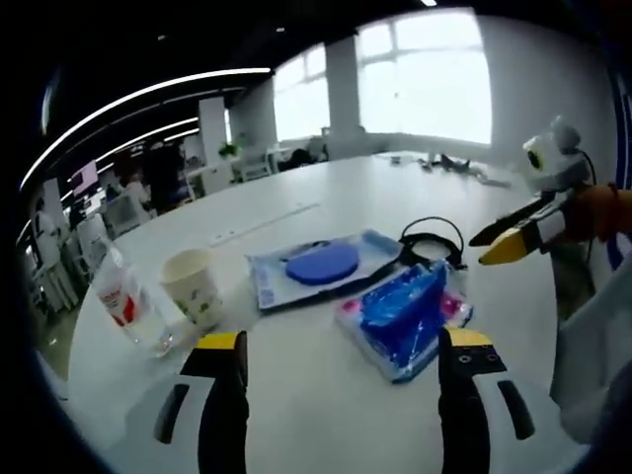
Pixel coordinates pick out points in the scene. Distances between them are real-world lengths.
point (448, 232) / point (202, 318) distance:
0.4 metres
which farther point (202, 318) or point (197, 175):
Point (197, 175)
point (339, 88) depth:
2.5 metres
depth at point (448, 232):
0.4 metres
point (327, 72) distance to camera:
2.4 metres
point (456, 83) camera distance:
1.5 metres
point (339, 88) to point (197, 175) dist:
2.4 metres
